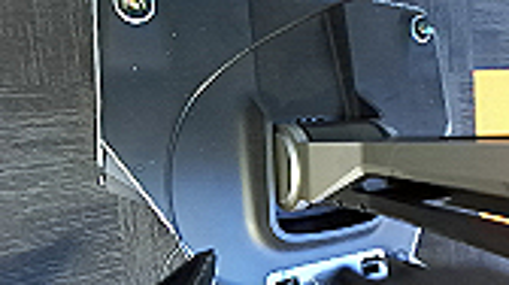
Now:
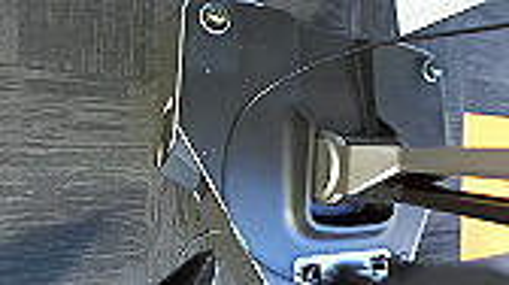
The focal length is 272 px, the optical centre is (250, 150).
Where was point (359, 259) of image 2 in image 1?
[347, 263]
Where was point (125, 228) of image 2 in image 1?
[99, 246]
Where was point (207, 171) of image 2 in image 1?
[146, 189]
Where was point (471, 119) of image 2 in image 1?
[482, 77]
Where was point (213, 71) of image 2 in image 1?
[141, 67]
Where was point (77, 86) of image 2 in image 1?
[20, 101]
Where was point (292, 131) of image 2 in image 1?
[247, 128]
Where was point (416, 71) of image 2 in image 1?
[403, 31]
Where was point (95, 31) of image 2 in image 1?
[30, 37]
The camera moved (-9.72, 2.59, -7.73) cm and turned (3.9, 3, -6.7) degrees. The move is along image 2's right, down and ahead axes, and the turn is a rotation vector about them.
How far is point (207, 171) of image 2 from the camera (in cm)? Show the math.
Match in image 1: (146, 189)
Lens distortion: small
Corrected for the turn = (146, 189) rotated by (-3.9, -3, 6.7) degrees = (123, 195)
Disparity in x = 123 − 207 = -84 px
Pixels from centre = 123 − 250 = -127 px
Depth = (focal length × move right − pixels from centre × move ahead) / disparity = (272 × (-9.72) − (-127) × (-7.73)) / (-84) = (-2643.84 − 981.71) / (-84) = -3625.55 / (-84) = 43.2 cm
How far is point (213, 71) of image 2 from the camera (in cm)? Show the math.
Match in image 1: (141, 67)
Lens distortion: small
Corrected for the turn = (141, 67) rotated by (-3.9, -3, 6.7) degrees = (136, 72)
Disparity in x = 136 − 213 = -77 px
Pixels from centre = 136 − 250 = -114 px
Depth = (focal length × move right − pixels from centre × move ahead) / disparity = (272 × (-9.72) − (-114) × (-7.73)) / (-77) = (-2643.84 − 881.22) / (-77) = -3525.06 / (-77) = 45.8 cm
